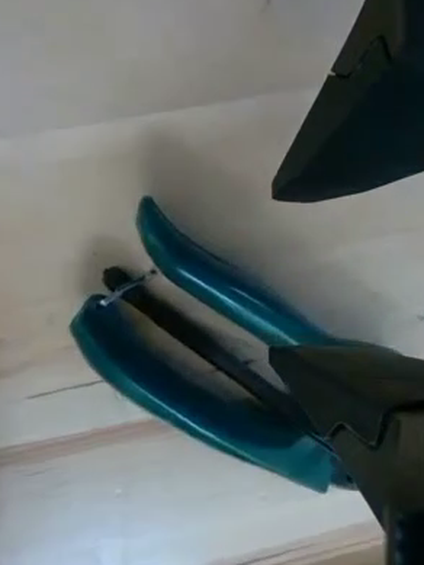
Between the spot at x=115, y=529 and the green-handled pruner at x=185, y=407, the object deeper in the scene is the spot at x=115, y=529.
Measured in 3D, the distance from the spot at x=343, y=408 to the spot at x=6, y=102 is 11 centimeters.
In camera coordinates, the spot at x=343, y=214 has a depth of 14 centimeters.
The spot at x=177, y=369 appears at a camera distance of 14 centimeters.
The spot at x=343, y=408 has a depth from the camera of 7 centimeters.
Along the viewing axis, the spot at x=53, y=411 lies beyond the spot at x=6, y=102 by 2 centimeters.
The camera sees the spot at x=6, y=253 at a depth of 13 centimeters.
